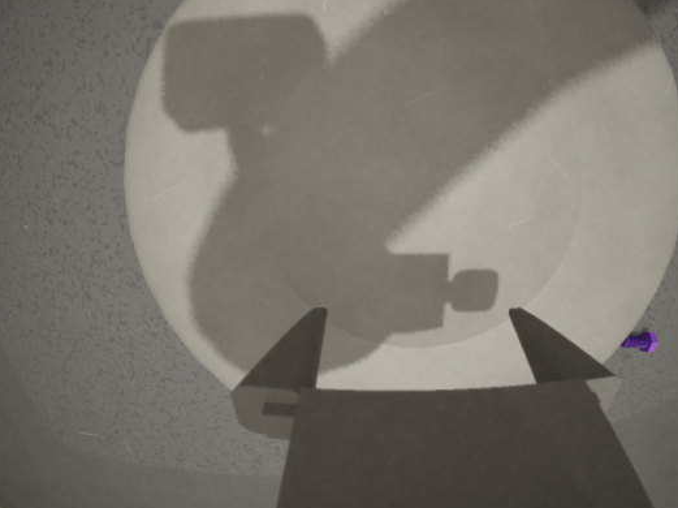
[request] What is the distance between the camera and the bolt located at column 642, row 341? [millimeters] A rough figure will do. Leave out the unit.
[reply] 181
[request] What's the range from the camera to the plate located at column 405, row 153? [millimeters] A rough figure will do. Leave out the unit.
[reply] 154
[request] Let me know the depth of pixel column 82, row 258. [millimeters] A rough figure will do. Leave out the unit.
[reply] 186
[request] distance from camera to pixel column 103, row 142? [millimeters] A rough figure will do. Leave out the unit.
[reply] 161
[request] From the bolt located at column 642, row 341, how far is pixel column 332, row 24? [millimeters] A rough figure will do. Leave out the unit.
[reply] 245
